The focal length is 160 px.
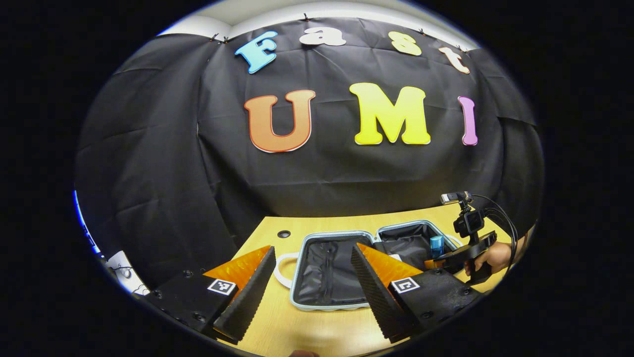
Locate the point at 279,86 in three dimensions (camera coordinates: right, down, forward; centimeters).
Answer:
(-15.0, -43.9, 52.2)

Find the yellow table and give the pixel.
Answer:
[306,332]

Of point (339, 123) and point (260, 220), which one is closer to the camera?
point (339, 123)

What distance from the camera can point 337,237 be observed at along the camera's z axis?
438 millimetres

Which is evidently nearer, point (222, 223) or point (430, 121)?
point (430, 121)

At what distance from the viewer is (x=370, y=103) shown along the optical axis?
0.498 meters

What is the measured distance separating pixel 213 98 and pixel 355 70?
0.619 m

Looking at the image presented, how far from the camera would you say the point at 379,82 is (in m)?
0.467

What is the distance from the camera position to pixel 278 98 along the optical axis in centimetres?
53.7

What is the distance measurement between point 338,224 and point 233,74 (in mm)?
888

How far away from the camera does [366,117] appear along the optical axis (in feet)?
1.698

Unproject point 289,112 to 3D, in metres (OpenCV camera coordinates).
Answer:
(-0.105, -0.299, 0.548)

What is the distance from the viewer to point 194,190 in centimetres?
51.7

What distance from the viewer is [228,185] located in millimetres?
629

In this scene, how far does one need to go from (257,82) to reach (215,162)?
440 mm

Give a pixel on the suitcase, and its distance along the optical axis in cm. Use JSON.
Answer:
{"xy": [302, 248], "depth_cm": 38.1}

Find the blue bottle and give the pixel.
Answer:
(437, 245)

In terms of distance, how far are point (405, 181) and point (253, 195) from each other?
0.646 m

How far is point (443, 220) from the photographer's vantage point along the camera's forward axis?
1.558 feet

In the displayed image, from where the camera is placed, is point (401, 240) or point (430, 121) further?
point (430, 121)
